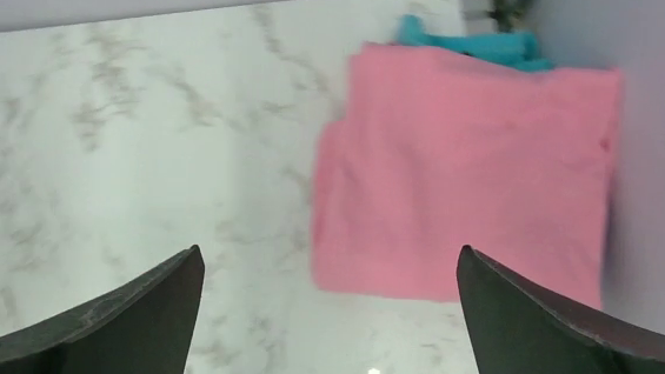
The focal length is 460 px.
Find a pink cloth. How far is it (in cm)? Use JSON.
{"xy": [456, 149], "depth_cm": 35.8}
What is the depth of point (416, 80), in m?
0.361
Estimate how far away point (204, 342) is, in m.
0.392
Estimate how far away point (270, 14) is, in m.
0.454
